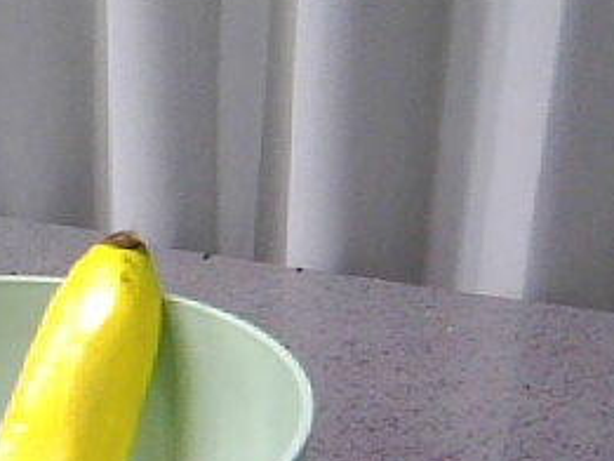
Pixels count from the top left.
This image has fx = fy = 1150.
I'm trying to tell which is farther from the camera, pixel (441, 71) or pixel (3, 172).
Pixel (3, 172).

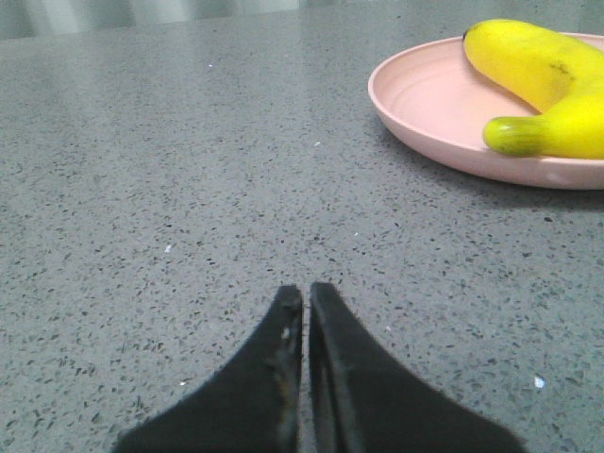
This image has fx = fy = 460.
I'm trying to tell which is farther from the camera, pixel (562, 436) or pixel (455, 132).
Pixel (455, 132).

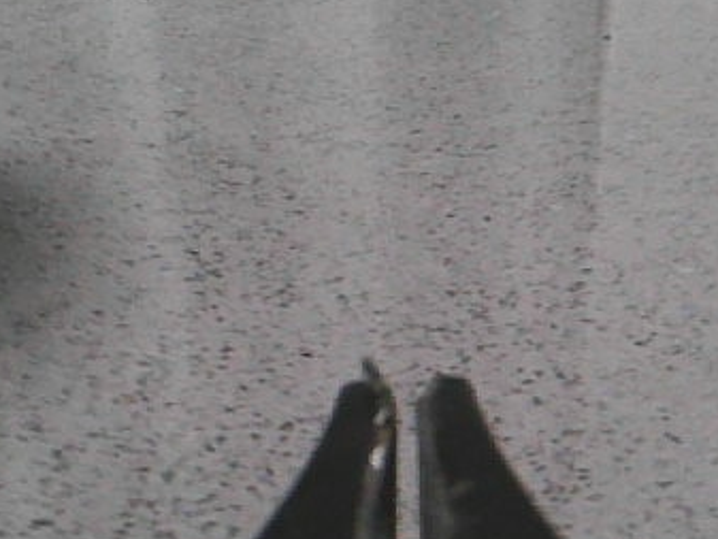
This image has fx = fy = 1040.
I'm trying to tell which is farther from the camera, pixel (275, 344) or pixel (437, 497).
Pixel (275, 344).

